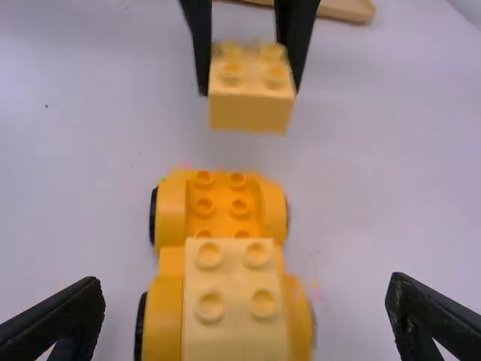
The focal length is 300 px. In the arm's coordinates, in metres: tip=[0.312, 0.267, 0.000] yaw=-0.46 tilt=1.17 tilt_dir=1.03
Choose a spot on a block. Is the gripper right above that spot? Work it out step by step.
Block: at (251, 82)
Where the gripper would land: (242, 295)
Gap right in the image ~ -0.003 m
Gap up in the image ~ 0.068 m
Image right, in the arm's axes = (cos(yaw), sin(yaw)) = (cos(-0.46), sin(-0.46)) = (0.896, -0.444)
Image up, in the arm's axes = (-sin(yaw), cos(yaw)) = (0.444, 0.896)
Move = gap right * image right + gap up * image up = -0.003 * (0.896, -0.444) + 0.068 * (0.444, 0.896) = (0.028, 0.062) m
New position = tip + move = (0.312, 0.267) + (0.028, 0.062) = (0.340, 0.329) m
Distance to move = sqrt(0.028**2 + 0.062**2) = 0.068 m
Lined up (within 0.02 m)? 0.068 >= 0.02, so no
